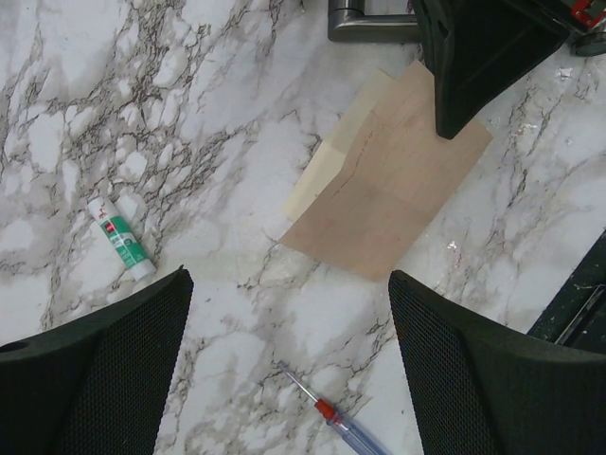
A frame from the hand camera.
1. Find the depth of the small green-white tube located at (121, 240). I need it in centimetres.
32.9 centimetres
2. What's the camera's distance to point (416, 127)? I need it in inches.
9.1 inches
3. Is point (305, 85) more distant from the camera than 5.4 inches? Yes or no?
Yes
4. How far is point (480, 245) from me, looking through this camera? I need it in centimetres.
28.9 centimetres
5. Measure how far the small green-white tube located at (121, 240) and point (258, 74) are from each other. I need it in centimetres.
18.8 centimetres
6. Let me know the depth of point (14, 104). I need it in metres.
0.355 metres
